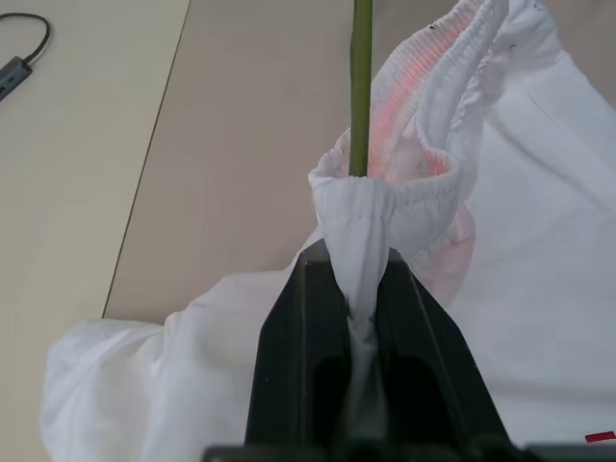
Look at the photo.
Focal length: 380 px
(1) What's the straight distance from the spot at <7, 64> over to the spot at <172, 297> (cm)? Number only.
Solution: 36.7
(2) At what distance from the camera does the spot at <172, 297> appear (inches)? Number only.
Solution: 10.5
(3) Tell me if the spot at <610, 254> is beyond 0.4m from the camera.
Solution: No
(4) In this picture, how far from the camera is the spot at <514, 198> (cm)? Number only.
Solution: 23.1
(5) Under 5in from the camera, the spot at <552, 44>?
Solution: No
